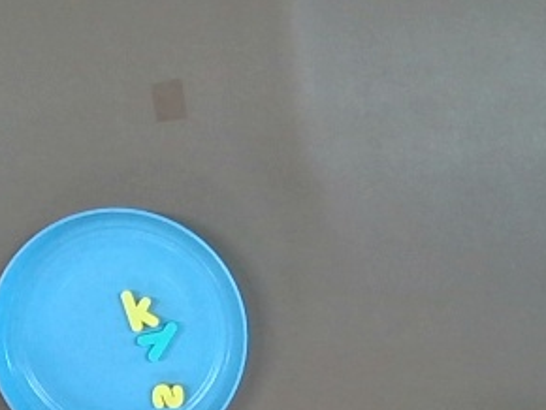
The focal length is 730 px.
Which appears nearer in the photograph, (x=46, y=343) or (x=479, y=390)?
(x=46, y=343)

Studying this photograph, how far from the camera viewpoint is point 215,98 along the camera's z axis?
571 mm

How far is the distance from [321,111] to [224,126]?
75mm

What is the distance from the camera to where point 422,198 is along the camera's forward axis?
58.8 cm

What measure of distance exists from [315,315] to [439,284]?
10.1 centimetres

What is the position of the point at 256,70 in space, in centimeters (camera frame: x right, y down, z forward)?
(-1.4, -10.1, 57.5)

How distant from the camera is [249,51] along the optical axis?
574 millimetres

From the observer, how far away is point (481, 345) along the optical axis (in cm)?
59.2

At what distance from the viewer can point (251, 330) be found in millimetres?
573

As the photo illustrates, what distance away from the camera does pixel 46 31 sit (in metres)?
0.558

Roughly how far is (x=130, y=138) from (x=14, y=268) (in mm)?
133

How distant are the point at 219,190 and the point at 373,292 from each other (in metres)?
0.146

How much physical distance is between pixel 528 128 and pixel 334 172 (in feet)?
0.505

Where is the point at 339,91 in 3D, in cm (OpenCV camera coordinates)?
(4.9, -8.5, 58.2)

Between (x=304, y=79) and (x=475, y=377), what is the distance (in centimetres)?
27.2

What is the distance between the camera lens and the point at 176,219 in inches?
22.34

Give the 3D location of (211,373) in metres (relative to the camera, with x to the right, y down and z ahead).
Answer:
(-0.048, 0.132, 0.561)

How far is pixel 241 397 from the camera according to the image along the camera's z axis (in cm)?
57.1

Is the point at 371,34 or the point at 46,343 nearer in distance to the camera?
the point at 46,343

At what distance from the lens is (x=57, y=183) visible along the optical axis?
55.8 cm
